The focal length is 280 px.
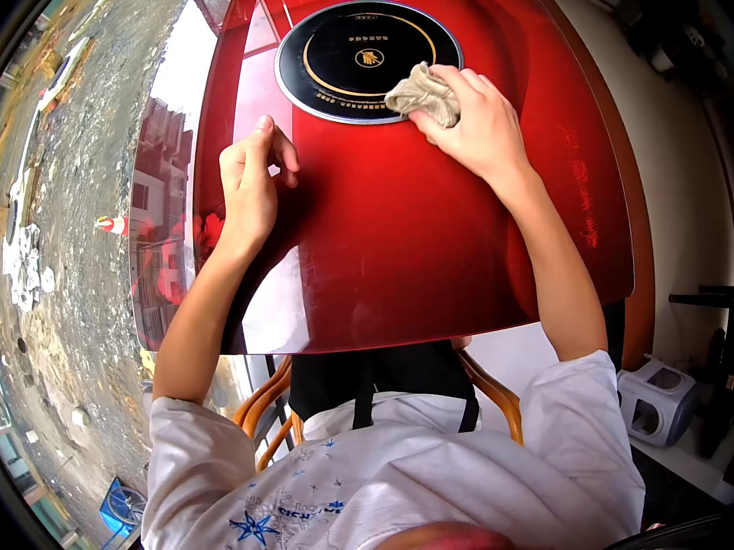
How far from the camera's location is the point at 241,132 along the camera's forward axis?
1.977 m

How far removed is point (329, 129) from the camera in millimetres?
356

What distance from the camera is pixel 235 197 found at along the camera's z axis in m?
0.222

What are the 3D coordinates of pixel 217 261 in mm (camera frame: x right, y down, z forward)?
(-146, -12, 249)

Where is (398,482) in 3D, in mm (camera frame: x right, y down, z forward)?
(26, 181, 196)

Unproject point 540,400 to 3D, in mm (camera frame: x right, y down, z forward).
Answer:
(204, 152, 265)

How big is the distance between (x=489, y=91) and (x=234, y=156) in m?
0.257

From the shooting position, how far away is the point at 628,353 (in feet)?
3.077

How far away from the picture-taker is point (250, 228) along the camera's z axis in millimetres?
236

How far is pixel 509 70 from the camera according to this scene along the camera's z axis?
307 mm

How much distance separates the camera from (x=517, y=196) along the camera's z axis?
24.6 cm

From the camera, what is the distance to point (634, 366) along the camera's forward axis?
0.895 m

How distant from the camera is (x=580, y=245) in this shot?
0.308 m
